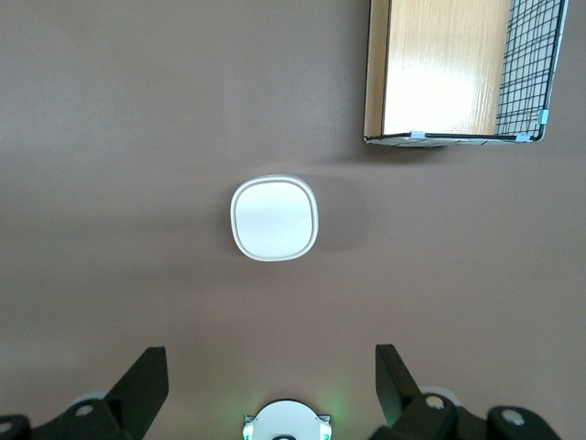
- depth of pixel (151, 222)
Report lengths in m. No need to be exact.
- 0.69 metres.
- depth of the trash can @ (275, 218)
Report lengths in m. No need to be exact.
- 0.54 metres.
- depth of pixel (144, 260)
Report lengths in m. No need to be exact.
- 0.70 metres.
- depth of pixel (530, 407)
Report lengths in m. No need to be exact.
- 0.75 metres.
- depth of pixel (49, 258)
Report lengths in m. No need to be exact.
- 0.70 metres.
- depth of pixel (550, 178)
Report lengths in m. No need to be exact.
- 0.66 metres.
